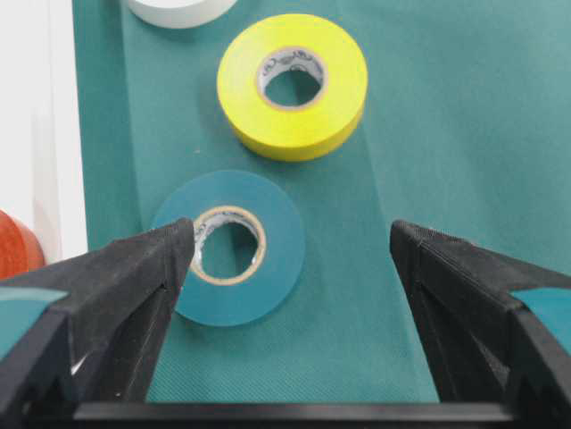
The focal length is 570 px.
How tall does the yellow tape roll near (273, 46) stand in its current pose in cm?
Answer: 2.0cm
